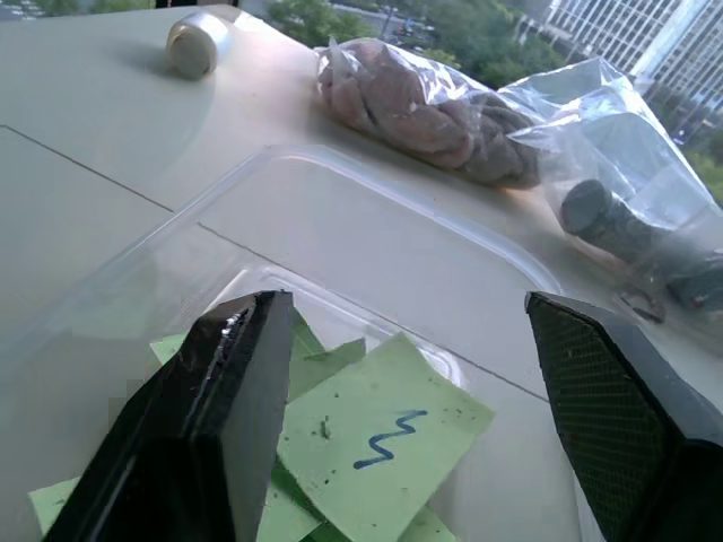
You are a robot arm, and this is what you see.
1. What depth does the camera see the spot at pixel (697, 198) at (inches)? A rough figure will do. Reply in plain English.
In camera coordinates, the spot at pixel (697, 198) has a depth of 14 in.
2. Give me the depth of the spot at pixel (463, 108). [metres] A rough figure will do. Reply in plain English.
The camera is separated from the spot at pixel (463, 108) by 0.41 m.
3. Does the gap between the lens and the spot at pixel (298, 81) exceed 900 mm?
no
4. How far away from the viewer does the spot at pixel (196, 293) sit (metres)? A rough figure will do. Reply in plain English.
Relative to the camera, the spot at pixel (196, 293) sits at a depth of 0.20 m.
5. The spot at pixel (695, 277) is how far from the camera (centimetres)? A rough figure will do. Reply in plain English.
Relative to the camera, the spot at pixel (695, 277) sits at a depth of 37 cm.
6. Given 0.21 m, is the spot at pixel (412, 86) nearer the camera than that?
no
